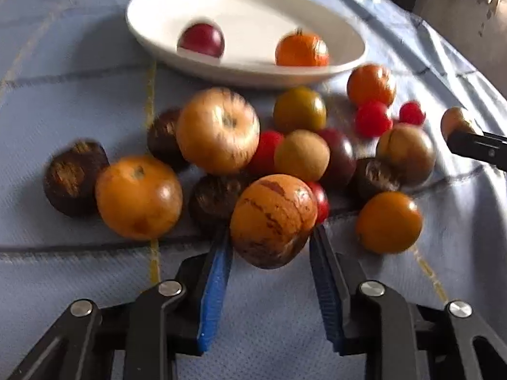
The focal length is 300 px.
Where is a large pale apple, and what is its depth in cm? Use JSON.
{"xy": [218, 131], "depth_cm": 14.4}
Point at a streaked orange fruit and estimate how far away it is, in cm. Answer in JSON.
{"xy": [273, 219], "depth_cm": 10.5}
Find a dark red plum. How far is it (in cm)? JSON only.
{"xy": [201, 39], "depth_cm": 21.6}
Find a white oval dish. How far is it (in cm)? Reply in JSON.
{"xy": [246, 7], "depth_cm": 36.0}
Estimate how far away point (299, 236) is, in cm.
11.0
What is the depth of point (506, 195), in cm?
23.1
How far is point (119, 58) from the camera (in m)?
0.243
